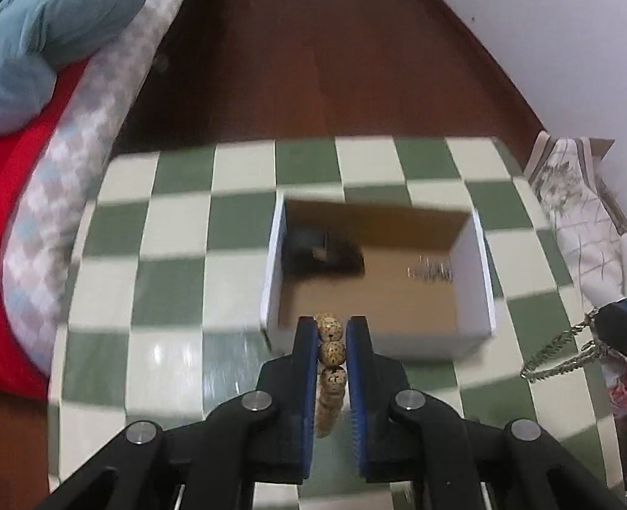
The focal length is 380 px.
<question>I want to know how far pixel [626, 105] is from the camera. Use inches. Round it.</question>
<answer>26 inches</answer>
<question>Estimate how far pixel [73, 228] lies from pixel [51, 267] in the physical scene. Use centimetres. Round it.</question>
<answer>7 centimetres</answer>
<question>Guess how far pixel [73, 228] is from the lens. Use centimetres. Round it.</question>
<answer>42 centimetres</answer>
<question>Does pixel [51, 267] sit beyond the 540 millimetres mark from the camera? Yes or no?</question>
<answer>no</answer>
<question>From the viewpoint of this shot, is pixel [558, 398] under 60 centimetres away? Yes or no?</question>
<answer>yes</answer>
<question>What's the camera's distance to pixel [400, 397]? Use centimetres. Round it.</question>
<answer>8 centimetres</answer>
